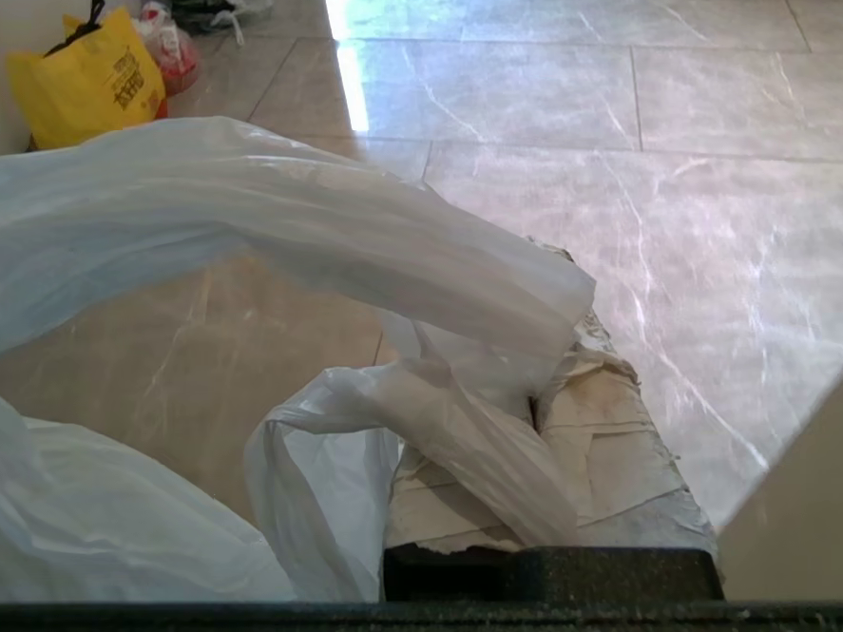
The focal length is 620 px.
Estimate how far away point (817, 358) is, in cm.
87.5
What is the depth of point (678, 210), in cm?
108.5
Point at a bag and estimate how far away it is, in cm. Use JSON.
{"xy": [87, 88], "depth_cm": 108.2}
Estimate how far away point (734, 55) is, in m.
1.427
